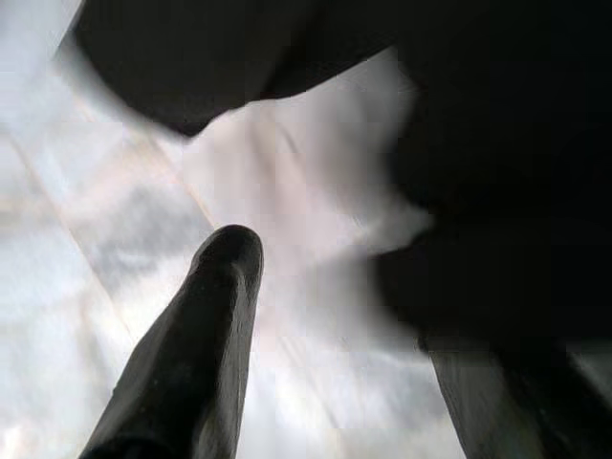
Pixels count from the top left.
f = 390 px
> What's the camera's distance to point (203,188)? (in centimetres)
Around 72.7cm.
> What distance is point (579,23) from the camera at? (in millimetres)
Around 94mm.
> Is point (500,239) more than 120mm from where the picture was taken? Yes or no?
No.
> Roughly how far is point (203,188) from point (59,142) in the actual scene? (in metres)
Around 0.362m.
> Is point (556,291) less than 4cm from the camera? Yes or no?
No.
